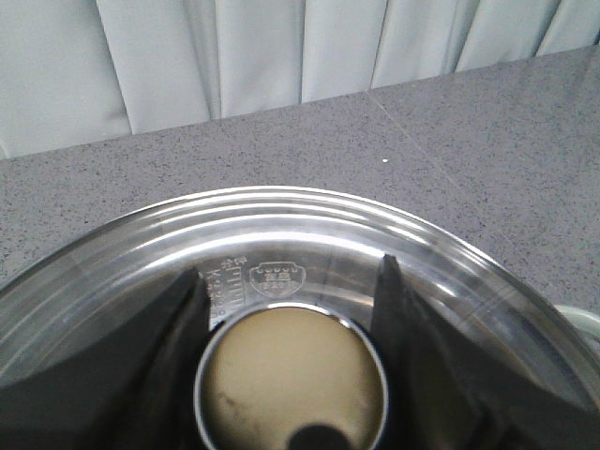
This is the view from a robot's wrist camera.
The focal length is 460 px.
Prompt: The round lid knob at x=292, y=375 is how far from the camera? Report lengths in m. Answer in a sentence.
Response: The estimated depth of the round lid knob at x=292, y=375 from the camera is 0.09 meters.

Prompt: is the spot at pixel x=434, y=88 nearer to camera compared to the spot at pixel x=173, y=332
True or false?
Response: false

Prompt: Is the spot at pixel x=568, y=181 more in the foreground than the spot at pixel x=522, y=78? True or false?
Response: true

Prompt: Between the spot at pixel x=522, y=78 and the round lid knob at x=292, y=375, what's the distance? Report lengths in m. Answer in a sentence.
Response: Between the spot at pixel x=522, y=78 and the round lid knob at x=292, y=375, the distance is 0.61 meters.

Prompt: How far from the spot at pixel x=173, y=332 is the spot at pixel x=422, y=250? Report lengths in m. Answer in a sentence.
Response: Measured point to point, the spot at pixel x=422, y=250 and the spot at pixel x=173, y=332 are 0.14 meters apart.

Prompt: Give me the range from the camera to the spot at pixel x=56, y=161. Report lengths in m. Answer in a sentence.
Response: The camera depth at the spot at pixel x=56, y=161 is 0.44 meters.

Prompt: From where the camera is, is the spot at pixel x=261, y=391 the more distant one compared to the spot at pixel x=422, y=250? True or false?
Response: false

